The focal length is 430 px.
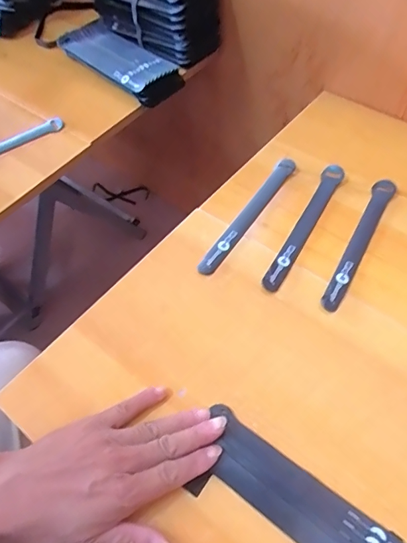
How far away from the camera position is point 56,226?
3.702 feet

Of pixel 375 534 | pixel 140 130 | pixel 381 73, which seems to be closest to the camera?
pixel 375 534

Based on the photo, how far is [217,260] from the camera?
1.577ft

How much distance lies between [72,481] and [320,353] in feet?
0.796

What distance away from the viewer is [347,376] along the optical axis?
401 millimetres

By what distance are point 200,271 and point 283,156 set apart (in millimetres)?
203

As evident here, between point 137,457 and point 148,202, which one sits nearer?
point 137,457

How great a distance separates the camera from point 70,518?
309 mm

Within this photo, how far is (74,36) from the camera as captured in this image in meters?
0.721

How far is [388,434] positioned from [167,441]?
0.621 feet

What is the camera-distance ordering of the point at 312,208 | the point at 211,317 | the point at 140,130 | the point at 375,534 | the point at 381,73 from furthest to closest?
the point at 140,130
the point at 381,73
the point at 312,208
the point at 211,317
the point at 375,534

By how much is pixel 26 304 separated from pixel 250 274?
2.339ft

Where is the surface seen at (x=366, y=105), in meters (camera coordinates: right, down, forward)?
(0.236, -0.239, 0.628)

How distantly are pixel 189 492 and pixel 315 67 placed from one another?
1.910 ft

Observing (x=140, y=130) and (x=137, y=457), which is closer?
(x=137, y=457)

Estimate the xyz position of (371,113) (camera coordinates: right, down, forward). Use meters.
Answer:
(0.241, -0.225, 0.621)

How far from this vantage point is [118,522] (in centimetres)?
32.0

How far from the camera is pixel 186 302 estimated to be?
45.1cm

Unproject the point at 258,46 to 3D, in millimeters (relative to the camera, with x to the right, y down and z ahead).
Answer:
(88, -358, 692)

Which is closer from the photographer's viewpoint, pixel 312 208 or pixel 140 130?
pixel 312 208

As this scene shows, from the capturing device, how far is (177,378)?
1.338 feet

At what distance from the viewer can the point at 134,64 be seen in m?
0.664

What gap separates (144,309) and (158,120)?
32.79 inches
